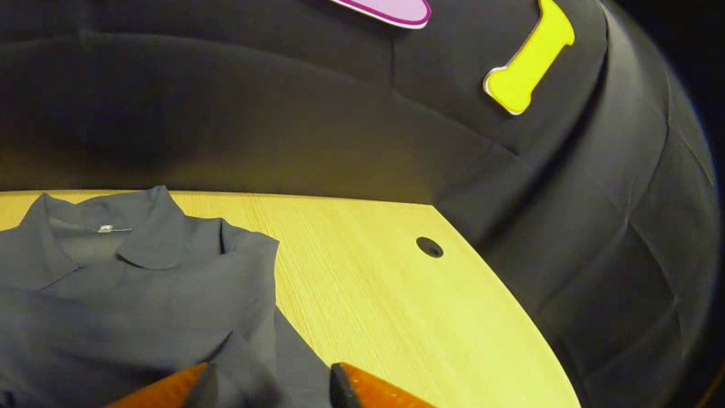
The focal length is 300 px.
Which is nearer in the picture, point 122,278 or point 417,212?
point 122,278

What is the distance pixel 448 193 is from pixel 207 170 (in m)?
0.49

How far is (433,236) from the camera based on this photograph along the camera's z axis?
0.55 meters

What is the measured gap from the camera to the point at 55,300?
141 mm

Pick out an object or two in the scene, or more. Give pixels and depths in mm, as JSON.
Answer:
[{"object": "garment", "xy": [94, 315], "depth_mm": 155}]

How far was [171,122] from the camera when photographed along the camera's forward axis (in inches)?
9.83

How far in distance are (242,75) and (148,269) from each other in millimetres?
239

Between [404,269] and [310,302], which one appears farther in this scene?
[404,269]

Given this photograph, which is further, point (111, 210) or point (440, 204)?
point (440, 204)

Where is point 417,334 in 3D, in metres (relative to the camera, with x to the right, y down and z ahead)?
(0.075, 0.172, 0.322)

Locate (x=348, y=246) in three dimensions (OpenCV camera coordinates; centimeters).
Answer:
(-1.9, 6.7, 41.2)

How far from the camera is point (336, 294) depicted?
324mm

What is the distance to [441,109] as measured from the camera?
1.333 feet

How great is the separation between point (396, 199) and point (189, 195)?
1.250 feet

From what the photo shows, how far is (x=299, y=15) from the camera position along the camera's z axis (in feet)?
0.72

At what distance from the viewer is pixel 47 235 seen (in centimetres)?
18.2

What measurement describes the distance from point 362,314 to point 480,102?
0.39 m

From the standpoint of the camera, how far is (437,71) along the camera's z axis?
34.3 cm
